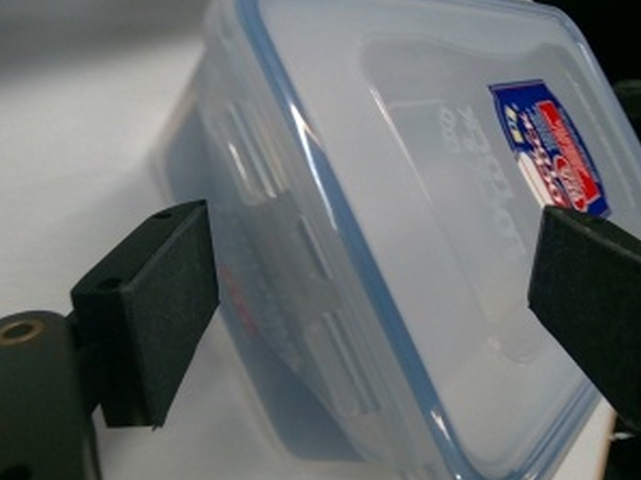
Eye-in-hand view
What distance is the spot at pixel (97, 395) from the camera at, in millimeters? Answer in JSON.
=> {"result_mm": 70}
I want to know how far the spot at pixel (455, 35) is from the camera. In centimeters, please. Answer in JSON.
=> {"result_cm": 12.8}
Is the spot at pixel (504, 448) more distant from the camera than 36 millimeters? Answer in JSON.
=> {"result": true}
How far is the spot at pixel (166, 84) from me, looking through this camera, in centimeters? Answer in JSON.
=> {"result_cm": 15.1}
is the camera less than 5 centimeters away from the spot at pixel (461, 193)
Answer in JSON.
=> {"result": false}
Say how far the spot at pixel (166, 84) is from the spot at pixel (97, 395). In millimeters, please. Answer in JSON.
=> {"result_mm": 110}
